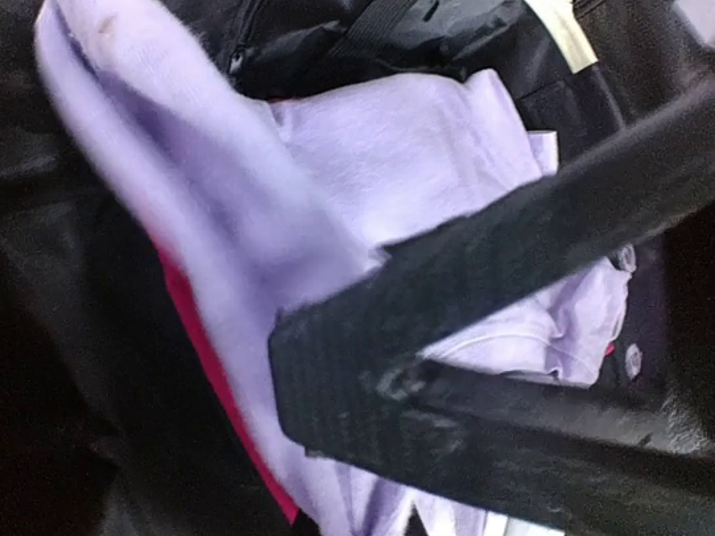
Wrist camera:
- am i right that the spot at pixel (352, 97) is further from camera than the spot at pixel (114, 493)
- Yes
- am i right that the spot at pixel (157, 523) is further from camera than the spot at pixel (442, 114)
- No
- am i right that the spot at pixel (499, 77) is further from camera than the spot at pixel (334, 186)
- Yes
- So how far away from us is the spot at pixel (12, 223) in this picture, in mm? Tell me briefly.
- Close to 137 mm.
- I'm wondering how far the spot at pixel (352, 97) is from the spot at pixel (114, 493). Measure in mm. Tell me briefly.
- Around 195 mm, point to point.
